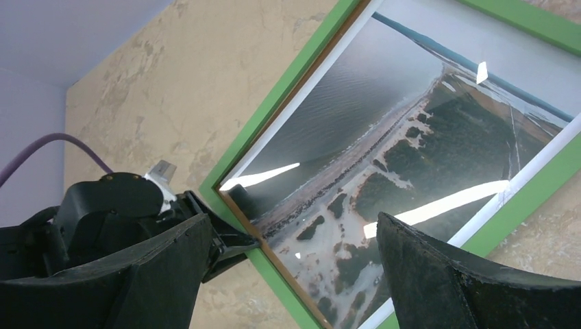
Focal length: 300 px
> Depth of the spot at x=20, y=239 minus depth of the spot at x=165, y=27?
-42.9 cm
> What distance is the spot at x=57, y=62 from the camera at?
79.5 cm
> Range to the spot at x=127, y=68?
73.1 cm
